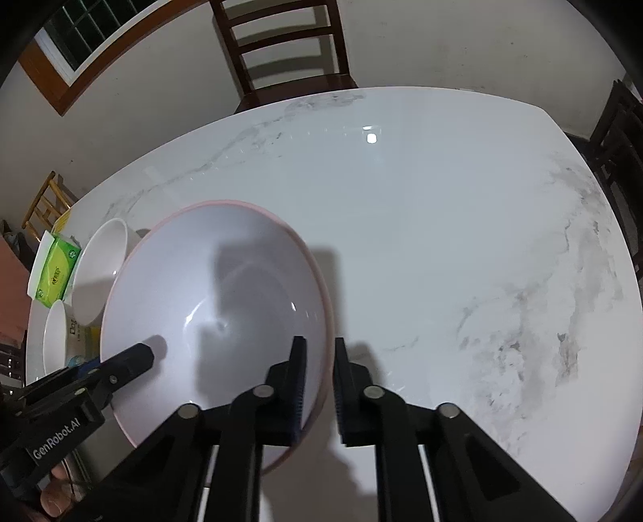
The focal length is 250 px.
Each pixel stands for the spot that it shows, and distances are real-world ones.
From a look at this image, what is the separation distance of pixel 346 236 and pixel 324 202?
0.133ft

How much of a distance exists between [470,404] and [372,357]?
8.3 centimetres

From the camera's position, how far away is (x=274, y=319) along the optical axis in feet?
0.533

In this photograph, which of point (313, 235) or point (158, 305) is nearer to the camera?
point (158, 305)

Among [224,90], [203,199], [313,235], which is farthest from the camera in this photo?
[224,90]

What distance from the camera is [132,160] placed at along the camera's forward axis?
841mm

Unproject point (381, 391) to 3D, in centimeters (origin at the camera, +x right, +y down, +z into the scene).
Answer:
(2.1, 3.8, 7.4)

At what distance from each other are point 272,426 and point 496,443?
0.069 meters

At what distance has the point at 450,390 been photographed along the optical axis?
139 mm

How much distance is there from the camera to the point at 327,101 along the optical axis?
277 millimetres

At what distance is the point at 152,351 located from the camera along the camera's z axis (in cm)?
14.5

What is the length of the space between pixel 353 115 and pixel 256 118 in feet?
0.463

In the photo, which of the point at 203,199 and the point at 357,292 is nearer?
the point at 357,292

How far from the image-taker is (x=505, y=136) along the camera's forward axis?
0.677ft

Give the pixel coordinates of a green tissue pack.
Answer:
(56, 273)

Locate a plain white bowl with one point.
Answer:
(100, 273)

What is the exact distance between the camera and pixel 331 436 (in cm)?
14.4

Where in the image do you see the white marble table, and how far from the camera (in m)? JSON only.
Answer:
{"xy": [442, 241], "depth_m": 0.178}

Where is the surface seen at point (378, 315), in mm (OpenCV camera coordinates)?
(43, 26, 169)

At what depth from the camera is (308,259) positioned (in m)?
0.114

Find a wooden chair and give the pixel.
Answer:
(289, 48)
